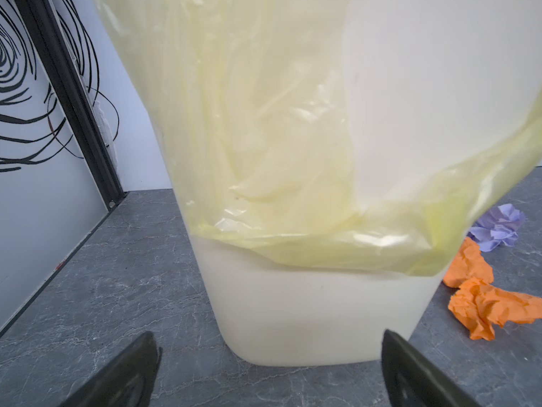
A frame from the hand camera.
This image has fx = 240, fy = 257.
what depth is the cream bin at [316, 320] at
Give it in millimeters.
160 millimeters from the camera.
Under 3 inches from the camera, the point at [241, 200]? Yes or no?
No
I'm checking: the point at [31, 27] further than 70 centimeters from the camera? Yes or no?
No
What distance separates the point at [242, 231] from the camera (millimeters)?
I'd estimate 107 millimeters.
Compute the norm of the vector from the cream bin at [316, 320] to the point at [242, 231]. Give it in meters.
It comes to 0.092 meters.
